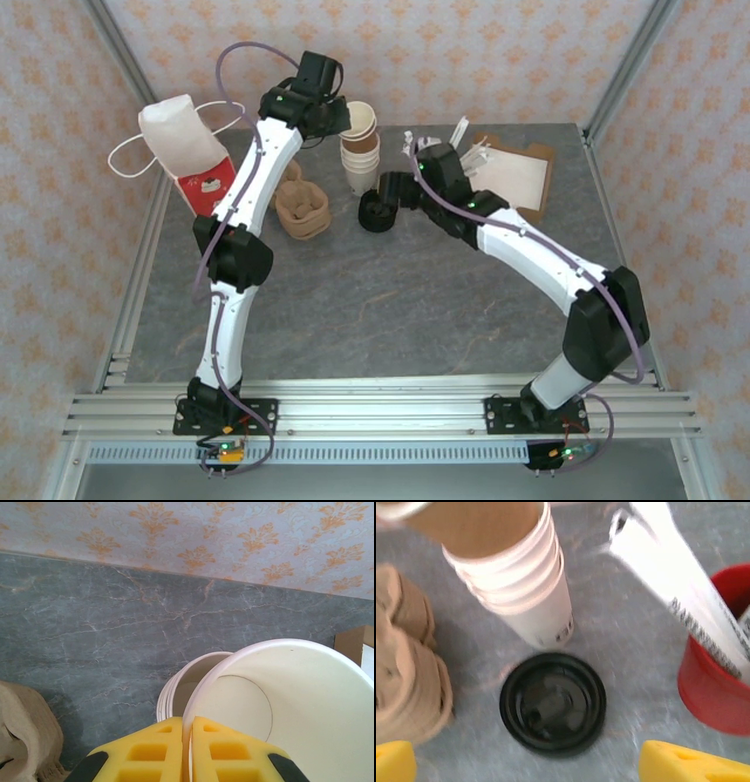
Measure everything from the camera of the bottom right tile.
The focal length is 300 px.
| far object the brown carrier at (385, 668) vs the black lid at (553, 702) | The brown carrier. |
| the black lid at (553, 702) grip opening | 9.0 centimetres. |
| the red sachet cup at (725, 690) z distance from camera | 18.9 centimetres. |
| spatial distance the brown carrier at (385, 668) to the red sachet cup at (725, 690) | 31.1 centimetres. |
